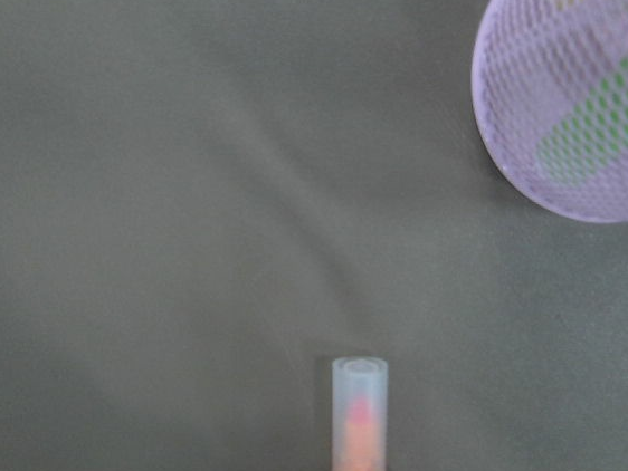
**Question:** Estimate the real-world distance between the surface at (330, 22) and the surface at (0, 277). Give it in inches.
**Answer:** 5

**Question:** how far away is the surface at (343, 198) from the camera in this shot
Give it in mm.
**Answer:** 148

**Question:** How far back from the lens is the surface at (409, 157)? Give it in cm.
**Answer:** 15

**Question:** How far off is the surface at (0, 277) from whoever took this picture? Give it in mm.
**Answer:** 141

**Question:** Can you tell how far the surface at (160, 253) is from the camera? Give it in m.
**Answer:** 0.14

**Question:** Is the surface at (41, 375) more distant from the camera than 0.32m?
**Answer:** no

